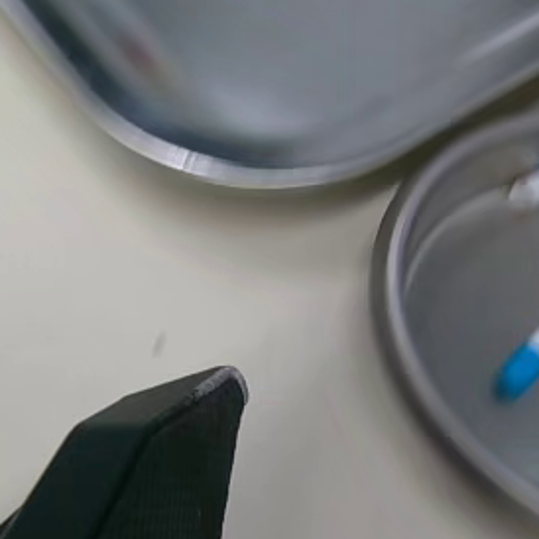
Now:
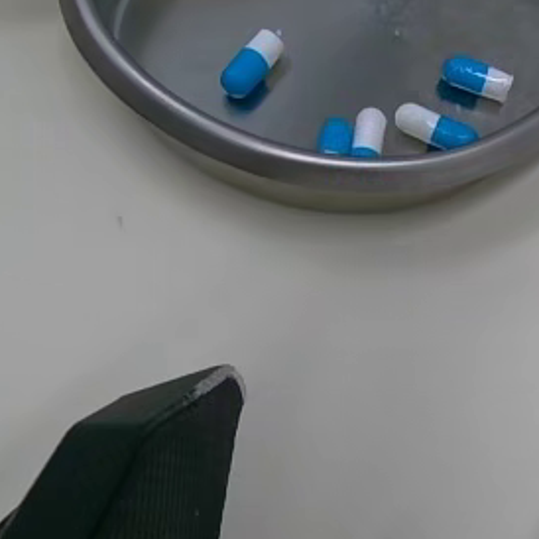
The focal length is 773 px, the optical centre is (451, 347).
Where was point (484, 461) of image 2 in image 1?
out of view
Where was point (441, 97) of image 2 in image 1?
out of view
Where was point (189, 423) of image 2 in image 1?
on the gripper
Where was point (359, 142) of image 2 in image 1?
out of view
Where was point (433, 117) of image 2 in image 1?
out of view
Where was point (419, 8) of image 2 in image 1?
out of view
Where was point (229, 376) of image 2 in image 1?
on the gripper
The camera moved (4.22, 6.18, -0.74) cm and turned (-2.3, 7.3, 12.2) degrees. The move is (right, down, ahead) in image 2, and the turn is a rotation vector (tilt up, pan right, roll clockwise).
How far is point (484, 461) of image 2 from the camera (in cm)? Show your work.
Same point in image 1: out of view, so can't triangulate
Depth ≈ 15.5 cm
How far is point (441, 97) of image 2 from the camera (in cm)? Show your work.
Same point in image 1: out of view, so can't triangulate
Depth ≈ 19.6 cm
